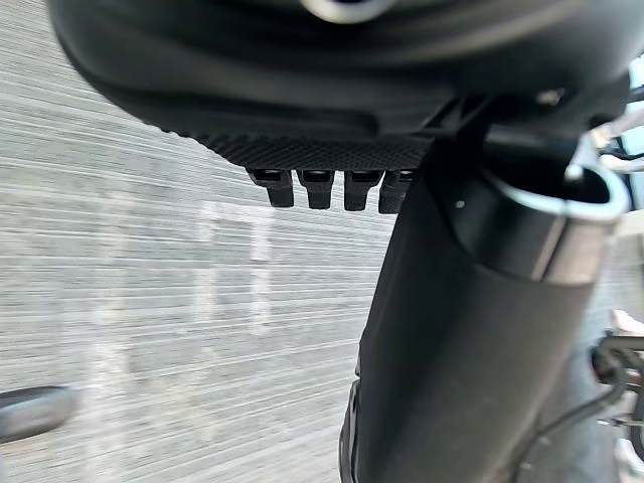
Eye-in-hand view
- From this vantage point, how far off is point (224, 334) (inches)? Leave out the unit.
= 25.2
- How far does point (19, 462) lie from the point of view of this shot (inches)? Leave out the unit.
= 16.7
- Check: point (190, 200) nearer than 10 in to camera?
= no
